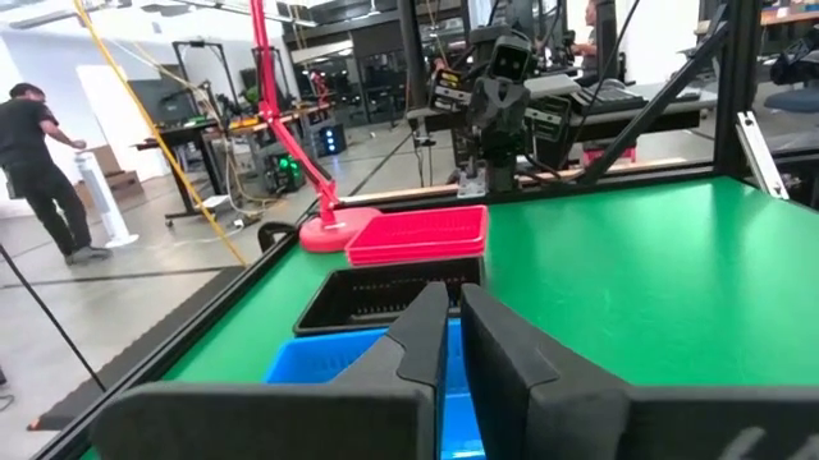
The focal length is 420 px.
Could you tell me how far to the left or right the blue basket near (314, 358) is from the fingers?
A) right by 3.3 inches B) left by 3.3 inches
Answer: B
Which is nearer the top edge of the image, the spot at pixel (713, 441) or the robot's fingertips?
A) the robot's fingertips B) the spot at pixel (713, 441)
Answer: A
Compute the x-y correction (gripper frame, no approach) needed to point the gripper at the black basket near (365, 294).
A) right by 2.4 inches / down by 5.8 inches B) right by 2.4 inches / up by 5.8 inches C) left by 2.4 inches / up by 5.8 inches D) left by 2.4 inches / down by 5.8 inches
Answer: D
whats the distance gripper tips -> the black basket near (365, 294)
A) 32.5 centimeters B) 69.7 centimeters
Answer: A
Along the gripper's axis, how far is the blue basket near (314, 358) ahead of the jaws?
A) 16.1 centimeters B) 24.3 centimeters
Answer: A
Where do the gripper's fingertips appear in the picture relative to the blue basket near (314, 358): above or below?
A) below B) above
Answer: B
